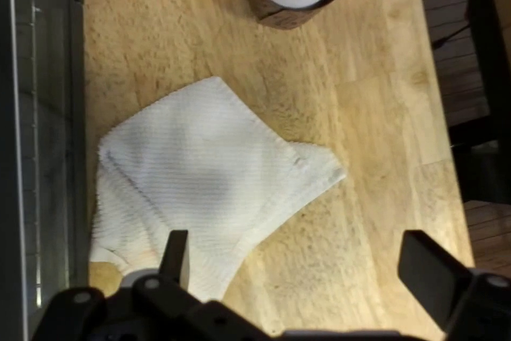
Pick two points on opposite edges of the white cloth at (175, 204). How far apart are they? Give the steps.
Physical size ~ 20.2 cm
Opposite edges: (114, 264), (260, 121)
Size in the image = sqrt((260 - 114)**2 + (264 - 121)**2) = 204 px
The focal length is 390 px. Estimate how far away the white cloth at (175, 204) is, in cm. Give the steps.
Depth = focal length * physical size / size in the image = 390 * 20.2 / 204 = 38.6 cm
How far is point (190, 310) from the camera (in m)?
0.10
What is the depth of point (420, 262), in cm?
14.2
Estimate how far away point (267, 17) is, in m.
0.37
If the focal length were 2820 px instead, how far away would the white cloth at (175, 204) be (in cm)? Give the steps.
Depth = focal length * physical size / size in the image = 2820 * 20.2 / 204 = 279.2 cm
